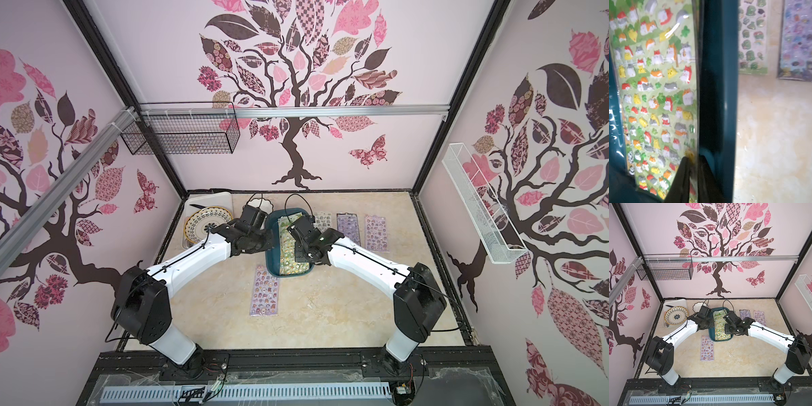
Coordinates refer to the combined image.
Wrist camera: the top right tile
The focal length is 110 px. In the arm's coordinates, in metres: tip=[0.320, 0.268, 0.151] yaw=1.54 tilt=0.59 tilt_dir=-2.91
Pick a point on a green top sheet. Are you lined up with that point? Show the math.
Green top sheet: at (655, 84)
Going straight down, the gripper lands at: (694, 163)
Error right in the image ≈ -0.036 m
Error up in the image ≈ 0.063 m
Image right, in the arm's axes = (cos(yaw), sin(yaw)) = (cos(1.54), sin(1.54)) = (0.031, 1.000)
Image up, in the arm's axes = (-sin(yaw), cos(yaw)) = (-1.000, 0.031)
Move = error right × image right + error up × image up = -0.036 × (0.031, 1.000) + 0.063 × (-1.000, 0.031) = (-0.064, -0.034) m
New position = tip + move = (0.320, 0.268) + (-0.064, -0.034) = (0.256, 0.234) m
Length of the move = √((-0.064)² + (-0.034)²) = 0.072 m
Lined up (within 0.02 m)? 0.072 ≥ 0.02, so no
